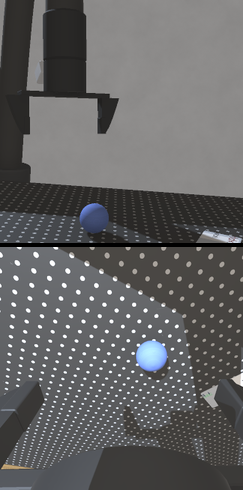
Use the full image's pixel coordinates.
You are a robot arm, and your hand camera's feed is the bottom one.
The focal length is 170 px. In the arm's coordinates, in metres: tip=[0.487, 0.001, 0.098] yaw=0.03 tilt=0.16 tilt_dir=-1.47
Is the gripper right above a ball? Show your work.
Ball: at (151, 356)
Going straight down, the gripper lands at: (127, 310)
Gap right in the image ≈ 0.027 m
Gap up in the image ≈ -0.041 m
Image right, in the arm's axes = (cos(yaw), sin(yaw)) = (cos(0.03), sin(0.03)) = (1.000, 0.030)
Image up, in the arm's axes = (-sin(yaw), cos(yaw)) = (-0.030, 1.000)
Move = gap right · image right + gap up · image up = 0.027 · (1.000, 0.030) + (-0.041) · (-0.030, 1.000) = (0.028, -0.040) m
Target = tip + move = (0.487, 0.001) + (0.028, -0.040) = (0.515, -0.039) m
Distance to move = √(0.028² + (-0.040)²) = 0.049 m
Lined up (within 0.02 m)? 0.049 ≥ 0.02, so no
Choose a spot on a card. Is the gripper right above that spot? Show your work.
Card: at (240, 379)
Going straight down, the gripper lands at: (127, 310)
Gap right in the image ≈ 0.181 m
Gap up in the image ≈ -0.115 m
Image right, in the arm's axes = (cos(yaw), sin(yaw)) = (cos(0.03), sin(0.03)) = (1.000, 0.030)
Image up, in the arm's axes = (-sin(yaw), cos(yaw)) = (-0.030, 1.000)
Move = gap right · image right + gap up · image up = 0.181 · (1.000, 0.030) + (-0.115) · (-0.030, 1.000) = (0.184, -0.110) m
Target = tip + move = (0.487, 0.001) + (0.184, -0.110) = (0.671, -0.109) m
Distance to move = √(0.184² + (-0.110)²) = 0.214 m
Lined up (within 0.02 m)? 0.214 ≥ 0.02, so no
